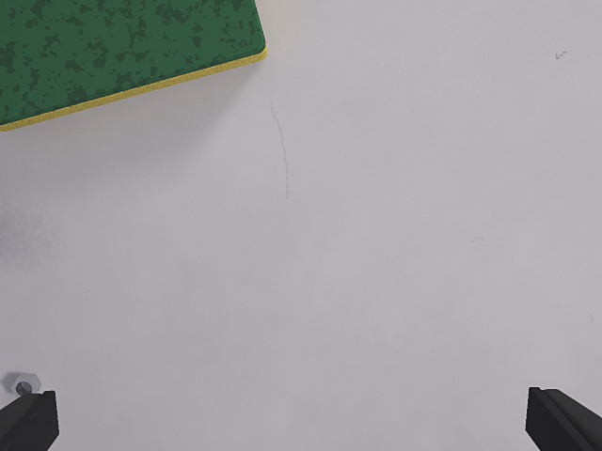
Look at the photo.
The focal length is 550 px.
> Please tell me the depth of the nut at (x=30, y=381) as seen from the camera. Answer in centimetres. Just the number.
23.2
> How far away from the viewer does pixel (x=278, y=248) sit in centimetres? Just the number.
22.9
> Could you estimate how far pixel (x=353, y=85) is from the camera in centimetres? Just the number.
21.8
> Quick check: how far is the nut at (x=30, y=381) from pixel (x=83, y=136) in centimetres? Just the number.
10.5
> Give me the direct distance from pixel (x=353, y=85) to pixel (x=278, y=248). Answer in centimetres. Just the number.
7.3
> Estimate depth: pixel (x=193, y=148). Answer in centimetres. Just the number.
22.1
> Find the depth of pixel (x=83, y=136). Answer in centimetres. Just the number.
21.9
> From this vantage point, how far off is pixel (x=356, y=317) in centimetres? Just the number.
23.6
